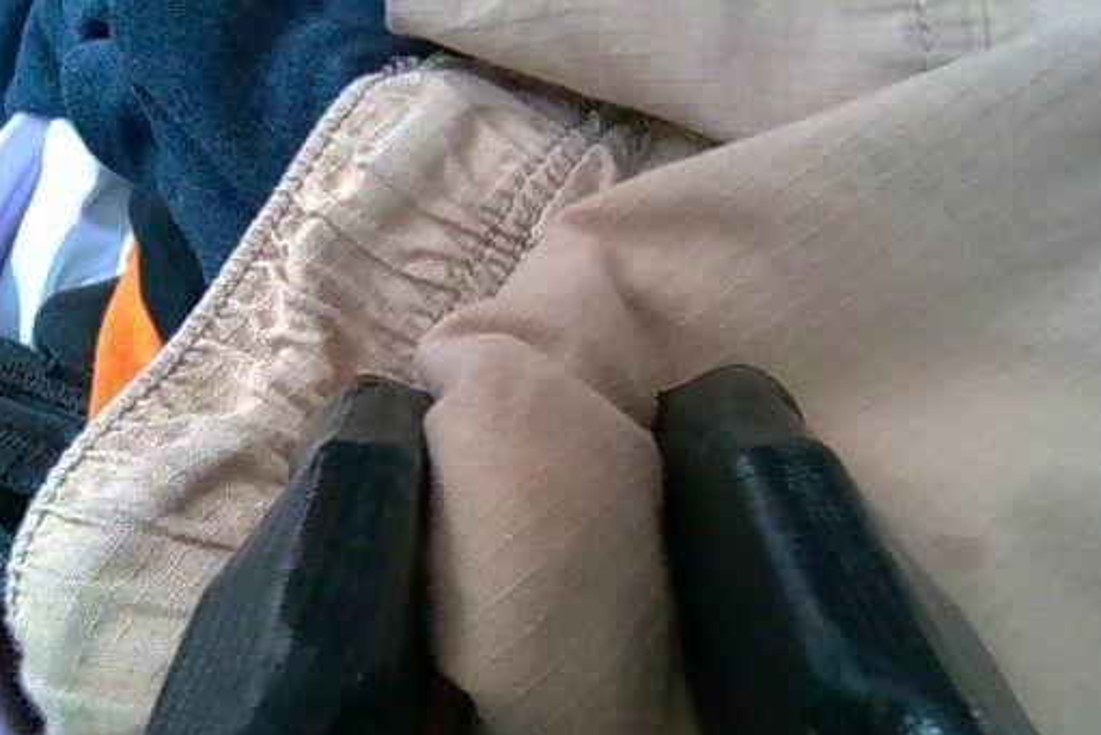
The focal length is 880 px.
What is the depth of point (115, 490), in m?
0.09
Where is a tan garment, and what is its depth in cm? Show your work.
Position in the image: (427, 179)
Edge pixels: (21, 677), (542, 96)
Size in the image = sqrt((542 - 21)^2 + (677 - 96)^2) = 780 px
True size ≈ 9.1 cm
Depth = focal length * true size / size in the image = 880 * 9.1 / 780 = 10.3 cm
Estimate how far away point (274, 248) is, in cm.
10.8
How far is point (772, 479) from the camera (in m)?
0.07
